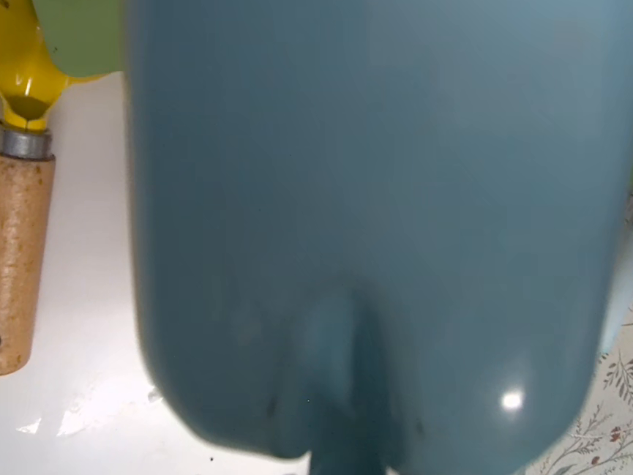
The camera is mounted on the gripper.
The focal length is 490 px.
Question: What's the depth to the wooden handle at (10, 241)? I need it in cm. Round it.
Answer: 17

Question: Give me the depth of the spot at pixel (145, 424). I need it in cm. Round it.
Answer: 23

Question: Estimate how far from the lens the spot at pixel (27, 209) is. I need it in cm. Round it.
Answer: 17

Question: What's the camera's distance to the spot at pixel (111, 268)? I need it in cm. Round it.
Answer: 21

Question: Find the distance between the spot at pixel (26, 233) and the camera. I need it in cm. Round it.
Answer: 17

Question: What's the camera depth reading for the spot at pixel (87, 14)? I need it in cm. Round it.
Answer: 17

Question: So how far away from us is the spot at pixel (69, 33) in this picture? I need it in cm. Round it.
Answer: 16

